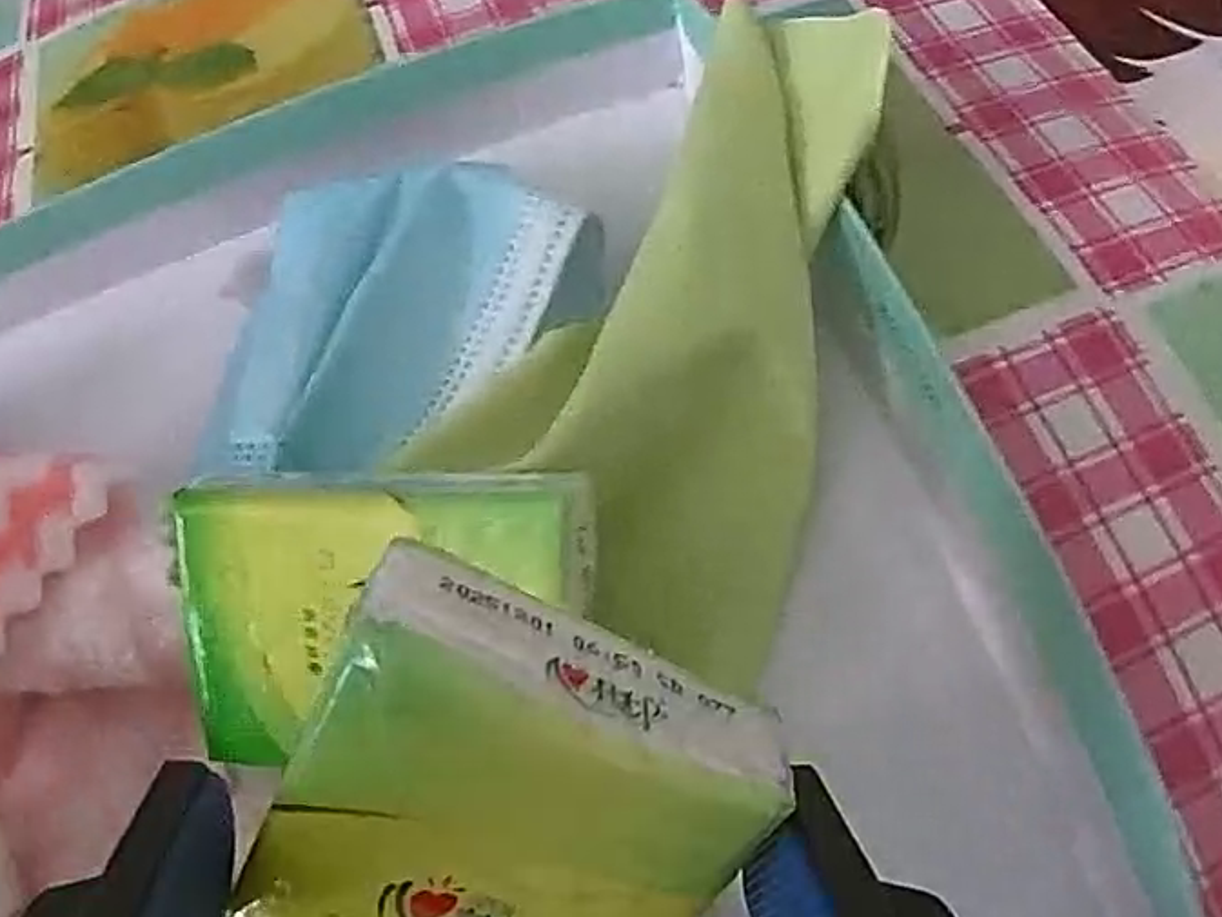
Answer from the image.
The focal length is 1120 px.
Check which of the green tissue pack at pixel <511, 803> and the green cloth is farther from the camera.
the green cloth
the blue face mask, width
around 7.9 centimetres
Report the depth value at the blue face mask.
around 22.1 centimetres
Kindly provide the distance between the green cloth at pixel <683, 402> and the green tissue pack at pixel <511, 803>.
around 9.7 centimetres
